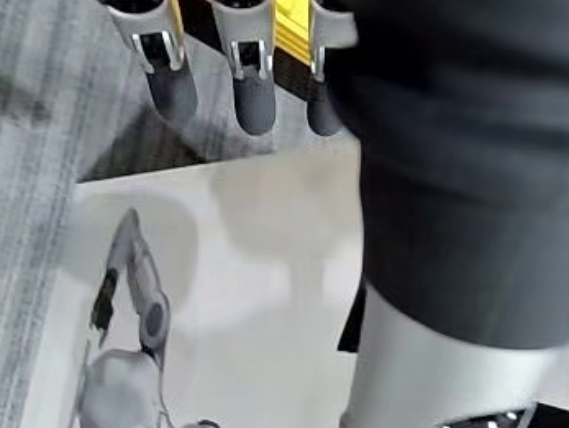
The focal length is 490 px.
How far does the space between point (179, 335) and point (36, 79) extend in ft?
1.364

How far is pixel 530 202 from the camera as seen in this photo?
0.178ft

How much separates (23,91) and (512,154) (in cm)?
61.9

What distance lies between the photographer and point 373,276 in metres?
0.074

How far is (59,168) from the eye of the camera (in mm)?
595

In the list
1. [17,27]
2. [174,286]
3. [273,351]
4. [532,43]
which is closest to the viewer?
[532,43]

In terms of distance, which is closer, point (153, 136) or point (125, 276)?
point (125, 276)

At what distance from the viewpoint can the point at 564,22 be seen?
4.7 centimetres

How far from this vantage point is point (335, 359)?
0.201 meters

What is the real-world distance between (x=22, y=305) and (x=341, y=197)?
472mm

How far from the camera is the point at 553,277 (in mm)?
59

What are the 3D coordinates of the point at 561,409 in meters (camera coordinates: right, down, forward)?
(0.080, 0.056, 0.134)

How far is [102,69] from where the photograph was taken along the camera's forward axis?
0.627m

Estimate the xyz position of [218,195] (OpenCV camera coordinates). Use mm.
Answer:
(-40, -11, 313)

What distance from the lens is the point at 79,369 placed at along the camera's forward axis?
43.1cm

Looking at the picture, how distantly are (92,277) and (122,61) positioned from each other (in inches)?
11.86

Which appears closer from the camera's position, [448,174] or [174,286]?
[448,174]

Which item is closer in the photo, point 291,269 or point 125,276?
point 291,269

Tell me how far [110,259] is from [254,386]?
245mm

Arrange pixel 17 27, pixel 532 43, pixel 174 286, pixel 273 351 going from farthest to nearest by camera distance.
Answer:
pixel 17 27, pixel 174 286, pixel 273 351, pixel 532 43

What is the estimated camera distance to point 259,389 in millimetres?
232

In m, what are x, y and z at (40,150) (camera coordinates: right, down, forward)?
(-0.271, -0.070, 0.582)

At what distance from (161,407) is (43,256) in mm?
352
